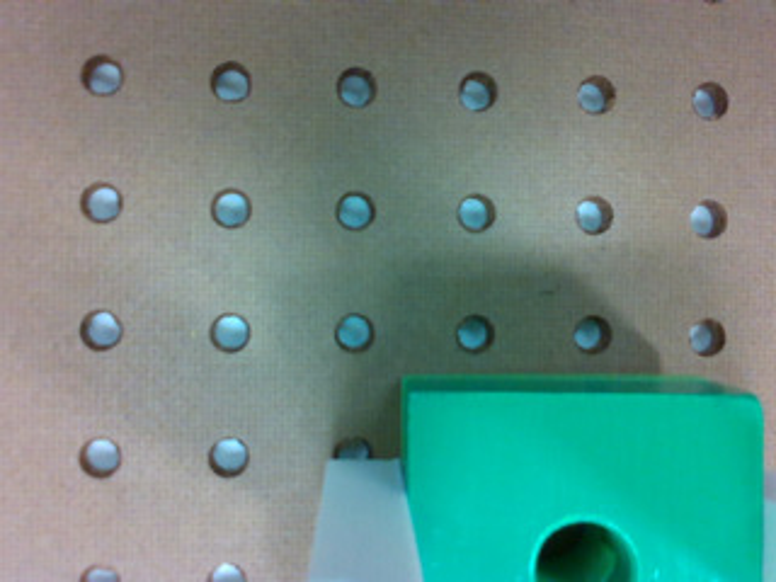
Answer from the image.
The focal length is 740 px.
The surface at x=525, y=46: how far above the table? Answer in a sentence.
The surface at x=525, y=46 is 0.0 cm above the table.
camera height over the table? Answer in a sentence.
The camera is 14.9 cm above the table.
